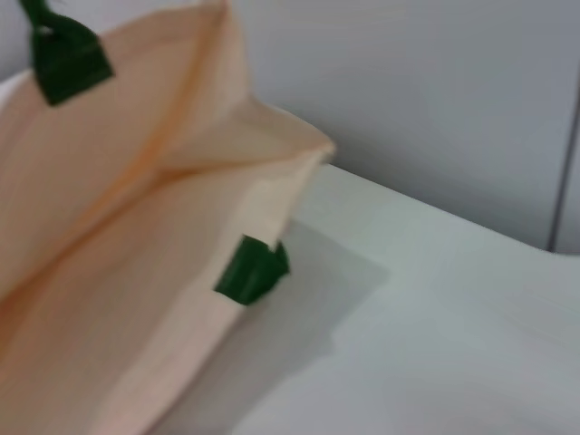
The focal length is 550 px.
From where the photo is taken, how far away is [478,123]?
1.333 ft

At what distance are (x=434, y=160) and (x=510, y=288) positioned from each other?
13.7 centimetres

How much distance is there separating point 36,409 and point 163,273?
0.115m

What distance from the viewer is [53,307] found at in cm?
39.9

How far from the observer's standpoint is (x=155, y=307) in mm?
379

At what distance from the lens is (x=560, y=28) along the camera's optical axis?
32.2cm

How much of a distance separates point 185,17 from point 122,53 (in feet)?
0.137

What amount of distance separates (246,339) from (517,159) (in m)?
0.234

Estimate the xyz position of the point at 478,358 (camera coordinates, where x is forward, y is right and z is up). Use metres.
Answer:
(0.333, 0.110, -0.084)

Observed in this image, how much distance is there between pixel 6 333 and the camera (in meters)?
0.390

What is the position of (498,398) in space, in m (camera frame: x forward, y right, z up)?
(0.314, 0.115, -0.102)

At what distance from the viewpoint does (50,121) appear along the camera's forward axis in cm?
31.5

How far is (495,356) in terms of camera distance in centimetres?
33.3

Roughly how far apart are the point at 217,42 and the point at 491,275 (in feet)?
0.773

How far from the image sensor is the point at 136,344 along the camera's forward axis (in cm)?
36.2

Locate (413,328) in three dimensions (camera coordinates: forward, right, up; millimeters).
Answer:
(354, 75, -70)

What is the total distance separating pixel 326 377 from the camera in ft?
1.115

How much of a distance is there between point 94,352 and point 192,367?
3.09 inches
